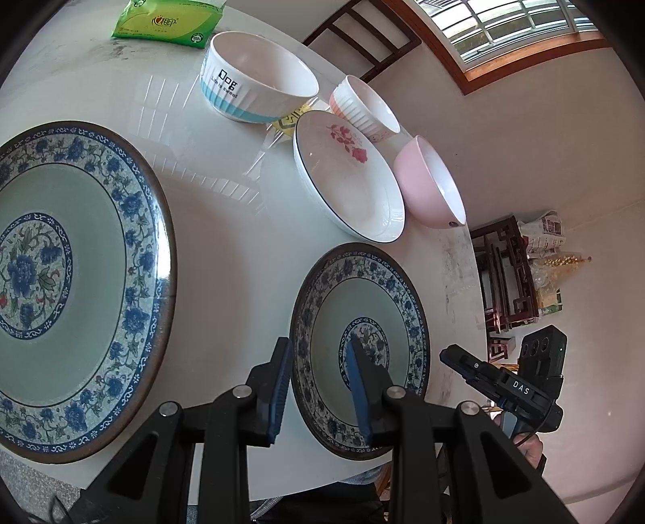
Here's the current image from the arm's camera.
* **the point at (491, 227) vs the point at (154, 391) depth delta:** 1.754 m
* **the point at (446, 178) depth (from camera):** 0.362 m
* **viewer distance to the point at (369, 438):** 0.066 m
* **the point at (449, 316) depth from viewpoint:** 0.392 m
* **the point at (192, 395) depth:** 0.121 m
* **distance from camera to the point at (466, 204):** 1.685 m
